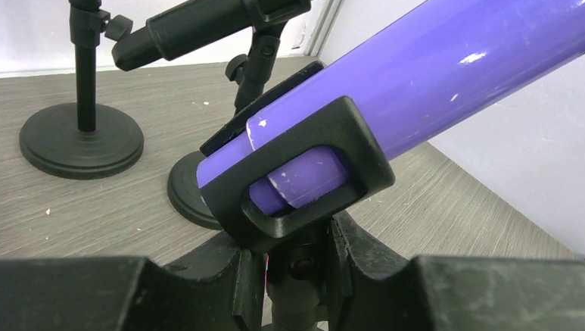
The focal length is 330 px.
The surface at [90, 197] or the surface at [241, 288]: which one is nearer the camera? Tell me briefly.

The surface at [241, 288], it seems.

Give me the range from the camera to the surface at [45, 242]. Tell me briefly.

I'd say 26.8 cm.

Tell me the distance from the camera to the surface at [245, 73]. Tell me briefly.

About 28.1 cm.

